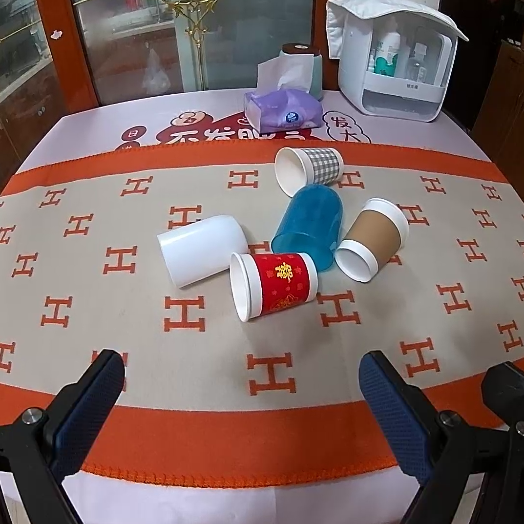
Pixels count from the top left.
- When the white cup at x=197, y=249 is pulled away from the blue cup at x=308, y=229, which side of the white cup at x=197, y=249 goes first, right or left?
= left
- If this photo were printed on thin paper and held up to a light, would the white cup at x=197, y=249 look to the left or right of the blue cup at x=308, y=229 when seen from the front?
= left
